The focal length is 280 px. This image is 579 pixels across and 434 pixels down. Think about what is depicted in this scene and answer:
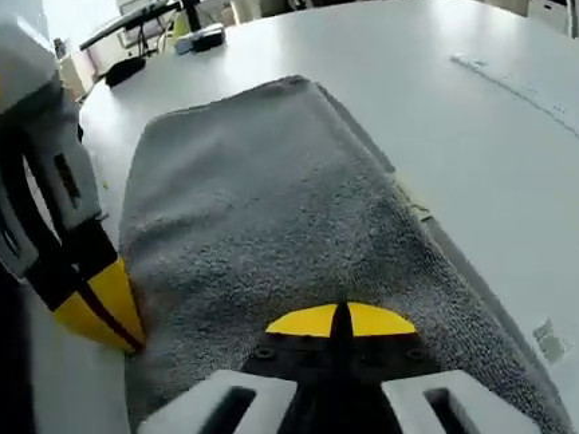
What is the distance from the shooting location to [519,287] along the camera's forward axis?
0.358ft

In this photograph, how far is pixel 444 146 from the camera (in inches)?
7.29

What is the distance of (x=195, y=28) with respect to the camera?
2.322ft

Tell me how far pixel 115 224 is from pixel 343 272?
0.176 m

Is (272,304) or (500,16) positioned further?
(500,16)

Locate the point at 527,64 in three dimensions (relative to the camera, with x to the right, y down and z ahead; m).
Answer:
(0.342, -0.214, 0.259)

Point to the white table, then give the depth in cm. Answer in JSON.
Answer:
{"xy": [532, 40], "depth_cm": 32.8}

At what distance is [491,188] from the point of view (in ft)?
0.502

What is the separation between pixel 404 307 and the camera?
117 millimetres

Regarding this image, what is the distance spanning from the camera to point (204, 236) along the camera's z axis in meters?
0.158

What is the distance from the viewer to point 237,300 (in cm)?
13.3

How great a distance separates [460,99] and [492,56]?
176mm

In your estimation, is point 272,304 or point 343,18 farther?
point 343,18

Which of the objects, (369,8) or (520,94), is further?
(369,8)

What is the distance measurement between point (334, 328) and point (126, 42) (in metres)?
3.485

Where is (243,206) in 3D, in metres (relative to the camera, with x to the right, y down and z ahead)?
(-0.028, -0.006, 0.168)

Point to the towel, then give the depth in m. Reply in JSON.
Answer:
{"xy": [278, 213], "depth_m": 0.161}

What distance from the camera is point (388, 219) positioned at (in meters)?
0.148

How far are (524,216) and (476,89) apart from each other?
174 millimetres
